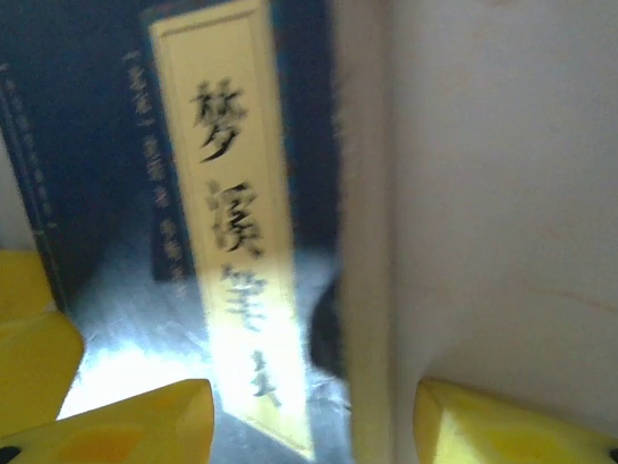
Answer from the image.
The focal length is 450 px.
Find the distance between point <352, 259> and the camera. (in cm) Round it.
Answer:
8 cm from the camera.
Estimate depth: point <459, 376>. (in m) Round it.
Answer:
Looks like 0.09 m.
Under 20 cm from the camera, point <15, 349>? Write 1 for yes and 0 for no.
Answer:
1
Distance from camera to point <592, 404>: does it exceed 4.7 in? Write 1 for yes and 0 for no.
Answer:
0
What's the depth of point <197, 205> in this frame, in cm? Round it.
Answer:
The depth is 10 cm.
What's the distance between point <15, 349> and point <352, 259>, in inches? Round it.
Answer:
Approximately 3 in.
